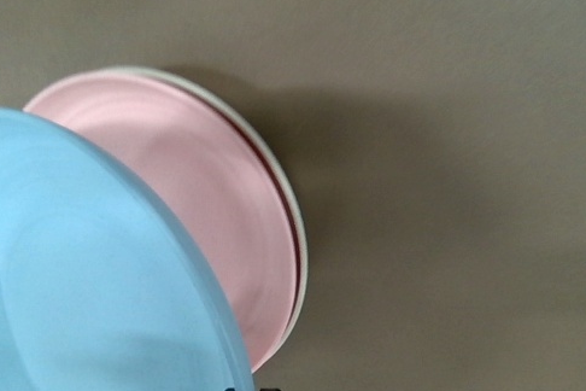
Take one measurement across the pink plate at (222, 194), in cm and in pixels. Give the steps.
Actual size ≈ 16.1 cm
Edge pixels: (96, 71), (300, 304)
Size in pixels = √((300 - 96)² + (304 - 71)²) = 310 px
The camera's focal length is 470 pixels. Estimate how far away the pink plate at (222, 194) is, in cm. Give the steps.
Depth = focal length × actual size / size in pixels = 470 × 16.1 / 310 = 24.4 cm
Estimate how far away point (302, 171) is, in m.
0.254
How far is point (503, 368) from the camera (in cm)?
25.7
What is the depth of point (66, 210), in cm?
18.7
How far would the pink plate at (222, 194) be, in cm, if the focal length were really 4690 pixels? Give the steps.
Depth = focal length × actual size / size in pixels = 4690 × 16.1 / 310 = 243.6 cm
